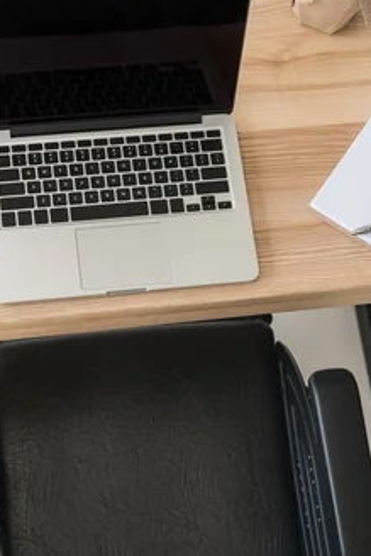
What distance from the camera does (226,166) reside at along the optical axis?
44.4 inches

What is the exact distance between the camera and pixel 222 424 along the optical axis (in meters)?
1.29

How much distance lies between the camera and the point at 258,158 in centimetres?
115

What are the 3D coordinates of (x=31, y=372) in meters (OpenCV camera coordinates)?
(-0.20, 0.12, 1.26)

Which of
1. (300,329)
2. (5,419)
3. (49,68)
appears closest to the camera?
(49,68)

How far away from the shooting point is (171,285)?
1.07 meters

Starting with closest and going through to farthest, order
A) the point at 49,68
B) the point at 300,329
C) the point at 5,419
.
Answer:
the point at 49,68 < the point at 5,419 < the point at 300,329

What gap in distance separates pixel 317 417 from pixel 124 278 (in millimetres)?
271

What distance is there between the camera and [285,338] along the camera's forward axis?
1778 millimetres

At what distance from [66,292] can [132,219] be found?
11 centimetres

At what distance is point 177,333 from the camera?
1.31 m

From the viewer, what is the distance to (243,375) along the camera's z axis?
4.28 ft

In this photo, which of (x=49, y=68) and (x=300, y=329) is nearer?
(x=49, y=68)

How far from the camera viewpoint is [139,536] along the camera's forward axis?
4.06 ft

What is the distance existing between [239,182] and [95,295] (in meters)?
0.21

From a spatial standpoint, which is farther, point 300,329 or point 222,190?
point 300,329

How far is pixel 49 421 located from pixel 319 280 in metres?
0.39

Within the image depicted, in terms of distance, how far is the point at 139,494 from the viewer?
4.11ft

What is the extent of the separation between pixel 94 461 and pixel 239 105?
18.5 inches

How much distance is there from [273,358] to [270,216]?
0.87 feet

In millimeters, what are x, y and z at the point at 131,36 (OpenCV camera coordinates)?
(-55, -241, 1022)

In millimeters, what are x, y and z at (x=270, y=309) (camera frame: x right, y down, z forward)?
(94, 35, 1128)

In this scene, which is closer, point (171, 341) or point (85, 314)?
point (85, 314)
